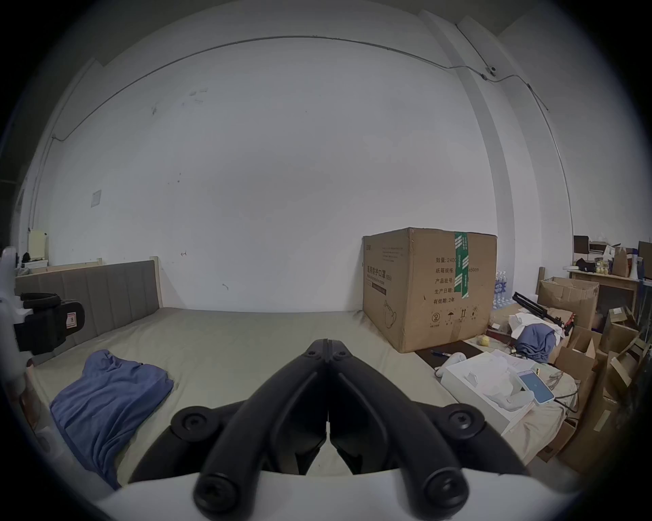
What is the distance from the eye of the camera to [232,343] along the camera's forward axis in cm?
73.0

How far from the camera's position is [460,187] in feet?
4.296

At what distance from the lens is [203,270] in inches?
45.34

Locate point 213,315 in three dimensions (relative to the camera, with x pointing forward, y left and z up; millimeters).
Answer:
(1060, 710, -344)

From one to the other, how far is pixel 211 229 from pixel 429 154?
68.52 inches

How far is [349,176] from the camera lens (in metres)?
1.224

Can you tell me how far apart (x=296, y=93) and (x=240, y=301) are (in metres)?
1.620

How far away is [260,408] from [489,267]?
40.31 inches

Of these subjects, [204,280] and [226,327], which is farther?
[204,280]

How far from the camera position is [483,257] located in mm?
689

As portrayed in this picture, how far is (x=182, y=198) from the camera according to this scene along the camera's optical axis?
1.102 meters

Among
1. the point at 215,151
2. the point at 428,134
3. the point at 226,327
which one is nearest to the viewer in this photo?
the point at 226,327

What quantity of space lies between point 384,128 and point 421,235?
1.091 m

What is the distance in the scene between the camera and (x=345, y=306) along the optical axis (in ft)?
4.178

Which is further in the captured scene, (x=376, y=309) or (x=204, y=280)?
(x=204, y=280)

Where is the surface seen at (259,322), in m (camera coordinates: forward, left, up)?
(1.005, 0.369, -0.346)

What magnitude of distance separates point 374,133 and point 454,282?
118.9cm

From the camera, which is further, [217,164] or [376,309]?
[217,164]

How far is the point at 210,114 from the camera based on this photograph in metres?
1.070

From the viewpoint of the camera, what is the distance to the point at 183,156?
3.525ft

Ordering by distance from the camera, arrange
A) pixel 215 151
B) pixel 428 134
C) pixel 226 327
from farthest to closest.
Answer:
pixel 428 134
pixel 215 151
pixel 226 327

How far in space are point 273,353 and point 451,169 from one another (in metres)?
1.804

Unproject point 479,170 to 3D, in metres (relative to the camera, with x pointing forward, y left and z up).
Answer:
(1.321, -1.465, 0.862)
